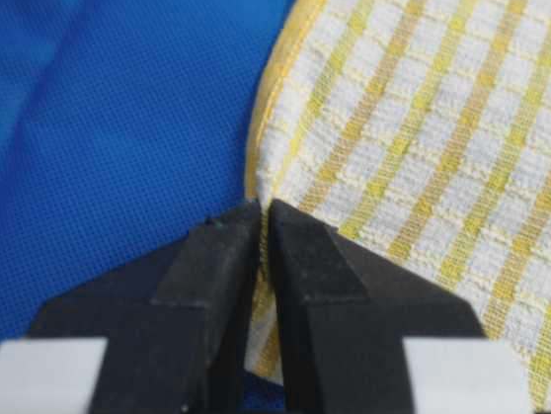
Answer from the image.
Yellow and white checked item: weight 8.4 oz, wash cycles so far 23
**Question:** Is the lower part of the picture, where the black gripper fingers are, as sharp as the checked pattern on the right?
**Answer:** No, the gripper fingers look blurrier than the checked pattern.

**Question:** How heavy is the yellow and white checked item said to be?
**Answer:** It is listed as weighing 8.4 oz.

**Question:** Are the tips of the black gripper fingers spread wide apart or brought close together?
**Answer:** Close together

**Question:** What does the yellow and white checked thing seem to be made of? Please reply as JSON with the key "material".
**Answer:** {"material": "woven fabric"}

**Question:** Can you tell how far the towel near x=426, y=115 is from the camera?
**Answer:** 177 mm

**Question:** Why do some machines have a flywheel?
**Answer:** A flywheel stores rotational energy and helps keep the machine's speed steady.

